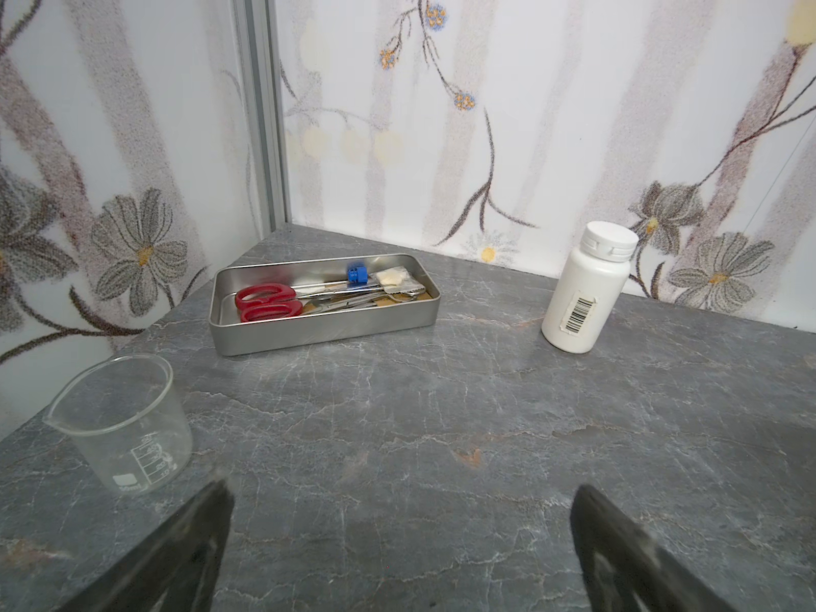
How far is the metal tray at x=322, y=331 laterally from where the fingertips are? Reply in plain English.
To line the gripper up with the metal tray at x=322, y=331, it needs to move 63 mm to the left.
How far does the hand need to go straight ahead to be even with the metal tray at x=322, y=331? Reply in plain English.
In the pointing direction, the distance still to close between the jaws and the metal tray at x=322, y=331 is 191 mm.
Is the white bottle at x=582, y=297 left or right of the robot hand? Reply in plain English.
The white bottle at x=582, y=297 lies to the gripper's right.
From the fingertips, how far forward (along the gripper axis) is the white bottle at x=582, y=297? Reply in plain English.
Moving straight along its axis, the tool tip reaches the level of the white bottle at x=582, y=297 after 199 mm.
